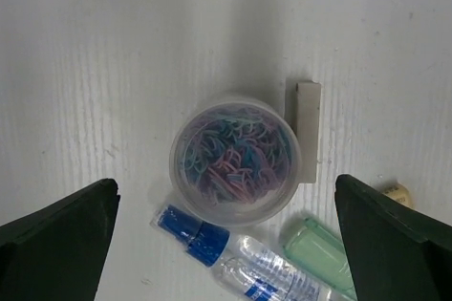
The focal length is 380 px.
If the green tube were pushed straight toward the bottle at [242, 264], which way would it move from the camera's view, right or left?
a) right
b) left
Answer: b)
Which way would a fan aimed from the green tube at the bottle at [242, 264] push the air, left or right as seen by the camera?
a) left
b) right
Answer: a)
